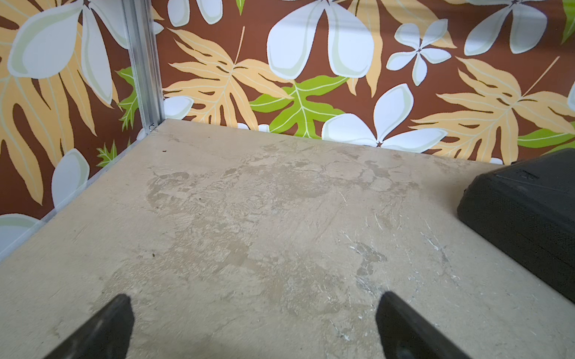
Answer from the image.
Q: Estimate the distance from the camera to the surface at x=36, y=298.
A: about 7.5 in
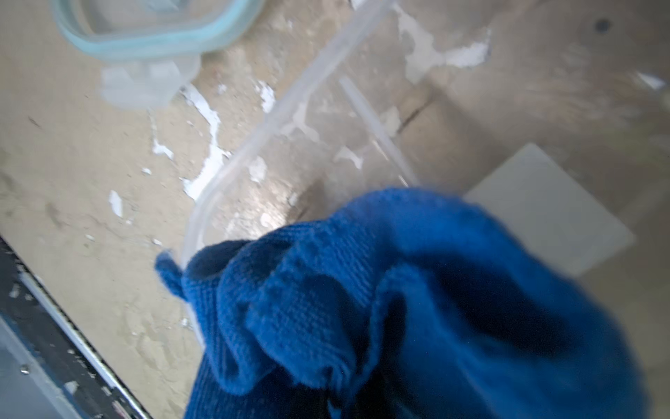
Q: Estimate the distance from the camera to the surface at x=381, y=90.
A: about 4.3 in
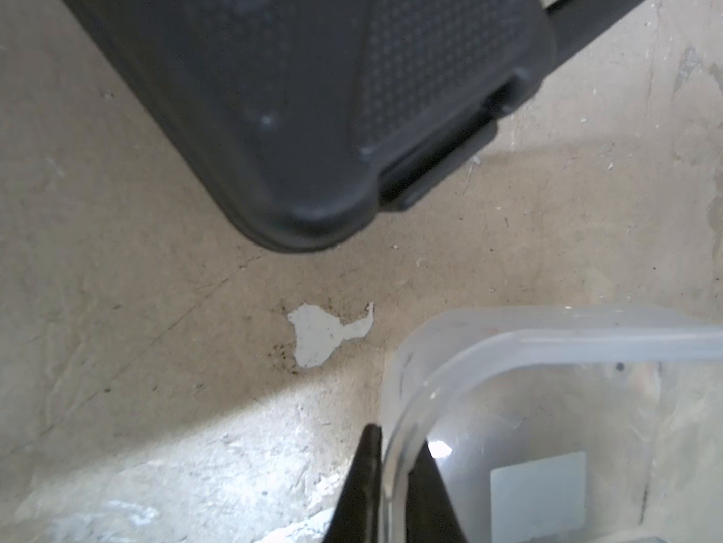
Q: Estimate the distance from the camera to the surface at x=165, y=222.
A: about 4.1 in
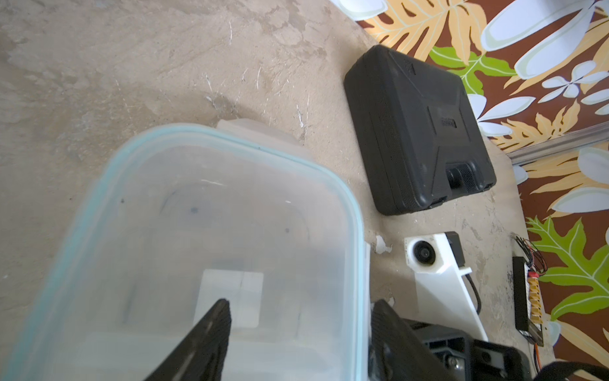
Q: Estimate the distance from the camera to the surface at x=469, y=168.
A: about 12.6 in
